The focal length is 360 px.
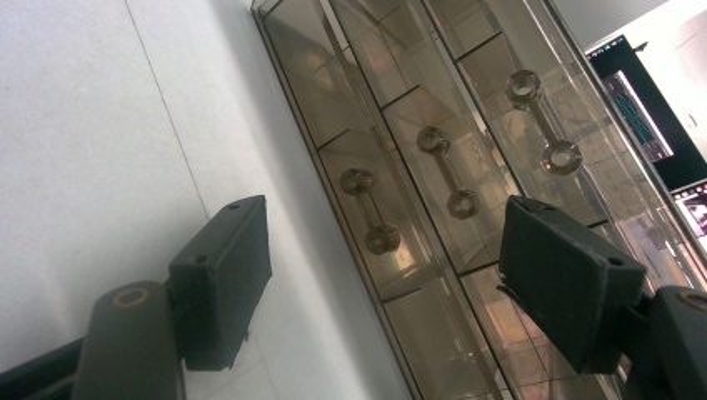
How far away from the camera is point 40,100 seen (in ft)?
0.267

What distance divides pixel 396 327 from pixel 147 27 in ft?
0.459

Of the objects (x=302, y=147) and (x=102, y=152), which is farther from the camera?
(x=302, y=147)

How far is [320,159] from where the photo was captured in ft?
0.524

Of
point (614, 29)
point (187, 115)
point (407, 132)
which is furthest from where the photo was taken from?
point (614, 29)

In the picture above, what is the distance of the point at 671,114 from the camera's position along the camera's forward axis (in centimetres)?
125.8

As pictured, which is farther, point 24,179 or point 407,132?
point 407,132

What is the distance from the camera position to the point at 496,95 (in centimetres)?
12.5

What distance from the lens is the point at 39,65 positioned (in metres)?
0.084

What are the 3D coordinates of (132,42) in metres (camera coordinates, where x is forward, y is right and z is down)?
(0.110, -0.067, -0.048)

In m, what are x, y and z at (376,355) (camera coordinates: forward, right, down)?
(0.138, 0.009, 0.060)

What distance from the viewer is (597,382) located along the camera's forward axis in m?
0.098

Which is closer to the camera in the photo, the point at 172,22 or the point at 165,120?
the point at 165,120

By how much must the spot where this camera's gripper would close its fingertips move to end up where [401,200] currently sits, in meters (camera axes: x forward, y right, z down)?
(0.031, 0.010, -0.006)

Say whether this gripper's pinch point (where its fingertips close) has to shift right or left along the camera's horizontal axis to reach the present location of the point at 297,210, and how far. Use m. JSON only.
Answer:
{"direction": "left", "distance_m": 0.030}

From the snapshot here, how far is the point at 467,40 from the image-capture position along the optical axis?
129mm

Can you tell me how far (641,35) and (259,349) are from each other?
6.755 ft

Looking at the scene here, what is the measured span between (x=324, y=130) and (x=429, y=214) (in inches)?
2.31

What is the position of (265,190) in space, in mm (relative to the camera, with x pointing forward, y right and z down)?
(129, -31, -3)

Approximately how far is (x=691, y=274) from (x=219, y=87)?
0.161 m

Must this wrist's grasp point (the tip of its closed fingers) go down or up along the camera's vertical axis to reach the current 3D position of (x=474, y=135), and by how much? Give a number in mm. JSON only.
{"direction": "up", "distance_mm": 29}

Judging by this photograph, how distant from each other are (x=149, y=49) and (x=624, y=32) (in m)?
1.681

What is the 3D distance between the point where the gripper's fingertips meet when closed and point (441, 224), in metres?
0.034

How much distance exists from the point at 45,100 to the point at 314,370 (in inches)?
3.92

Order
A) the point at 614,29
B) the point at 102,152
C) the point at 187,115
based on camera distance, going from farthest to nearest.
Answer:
the point at 614,29 → the point at 187,115 → the point at 102,152

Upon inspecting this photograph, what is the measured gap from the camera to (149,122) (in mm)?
102

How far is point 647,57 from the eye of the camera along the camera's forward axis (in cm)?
159.7
